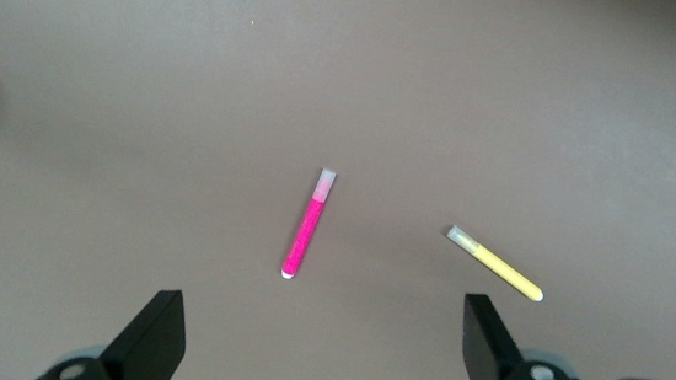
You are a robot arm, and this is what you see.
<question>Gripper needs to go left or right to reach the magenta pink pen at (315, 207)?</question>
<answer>left</answer>
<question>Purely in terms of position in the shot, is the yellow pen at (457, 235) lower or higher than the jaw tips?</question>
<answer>higher</answer>
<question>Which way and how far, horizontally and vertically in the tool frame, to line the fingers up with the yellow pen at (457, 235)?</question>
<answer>right by 12.6 centimeters, then down by 10.3 centimeters</answer>
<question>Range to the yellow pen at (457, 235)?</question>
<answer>54.7 centimeters</answer>
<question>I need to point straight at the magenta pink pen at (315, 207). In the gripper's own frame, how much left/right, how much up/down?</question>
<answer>left by 3.7 centimeters, then down by 6.9 centimeters</answer>
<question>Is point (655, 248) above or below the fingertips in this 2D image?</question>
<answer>above</answer>
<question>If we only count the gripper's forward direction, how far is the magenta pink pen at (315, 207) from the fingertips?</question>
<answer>37.3 centimeters</answer>
